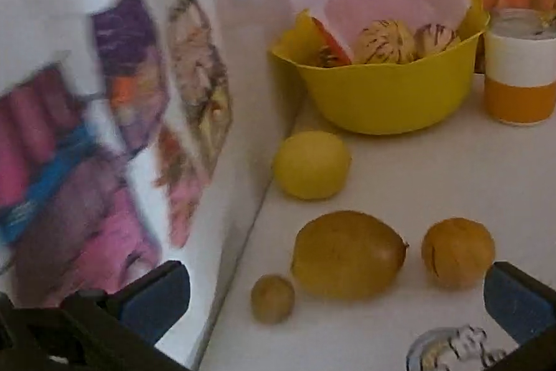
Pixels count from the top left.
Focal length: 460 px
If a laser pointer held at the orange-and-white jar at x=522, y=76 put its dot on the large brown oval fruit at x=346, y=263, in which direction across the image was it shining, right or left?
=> Left
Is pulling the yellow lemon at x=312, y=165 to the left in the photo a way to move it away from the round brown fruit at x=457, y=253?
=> Yes
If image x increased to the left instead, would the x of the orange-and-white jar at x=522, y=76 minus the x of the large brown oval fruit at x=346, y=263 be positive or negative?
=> Negative
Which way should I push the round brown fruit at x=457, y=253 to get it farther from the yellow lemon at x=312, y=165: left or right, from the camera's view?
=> Right
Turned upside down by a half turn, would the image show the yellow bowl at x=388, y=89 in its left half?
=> Yes
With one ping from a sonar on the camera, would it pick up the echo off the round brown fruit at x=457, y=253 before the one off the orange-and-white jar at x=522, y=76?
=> Yes
